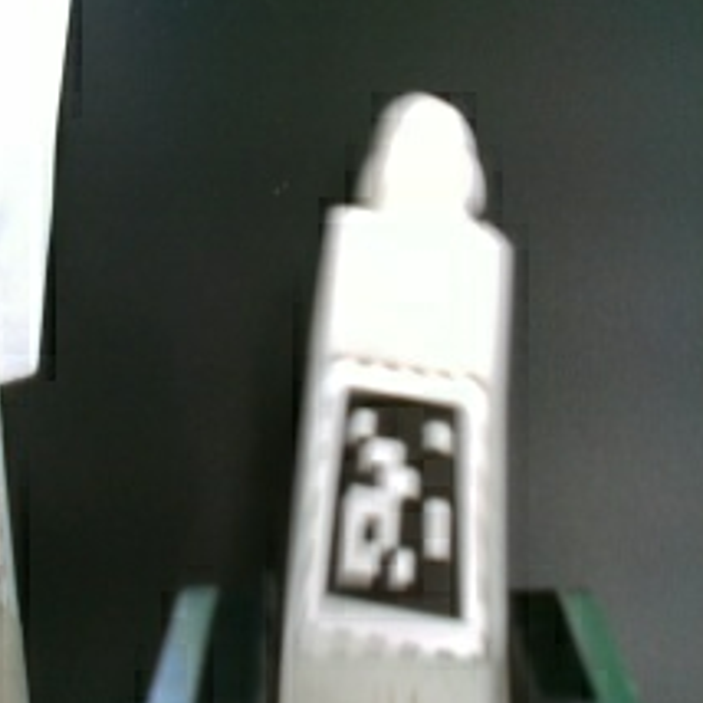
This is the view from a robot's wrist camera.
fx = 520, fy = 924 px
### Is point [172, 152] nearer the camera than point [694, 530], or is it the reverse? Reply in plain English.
Point [694, 530] is the nearer one.

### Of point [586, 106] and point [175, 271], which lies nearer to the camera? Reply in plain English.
It's point [175, 271].

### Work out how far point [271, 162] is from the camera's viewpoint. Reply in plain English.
It's roughly 14.0 cm from the lens.

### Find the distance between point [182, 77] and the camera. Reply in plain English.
15.1 cm.

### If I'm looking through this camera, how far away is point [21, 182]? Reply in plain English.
Point [21, 182] sits about 13.6 cm away.

